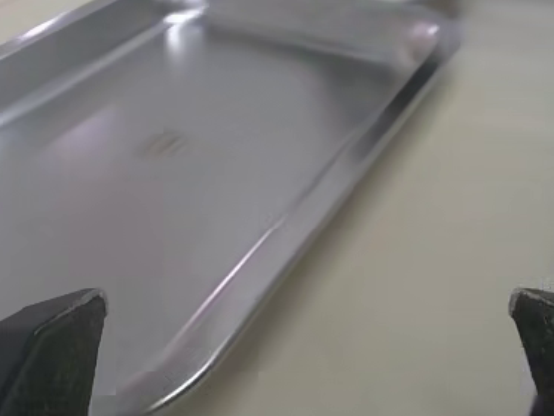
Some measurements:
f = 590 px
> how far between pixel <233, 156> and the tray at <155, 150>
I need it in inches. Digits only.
1.5
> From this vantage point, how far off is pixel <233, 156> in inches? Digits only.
10.4
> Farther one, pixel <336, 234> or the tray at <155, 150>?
tray at <155, 150>
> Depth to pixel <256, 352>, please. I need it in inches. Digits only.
7.0
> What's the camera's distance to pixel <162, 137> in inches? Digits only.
11.0
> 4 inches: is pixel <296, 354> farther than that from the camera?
yes
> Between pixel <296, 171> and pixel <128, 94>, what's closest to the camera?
pixel <296, 171>
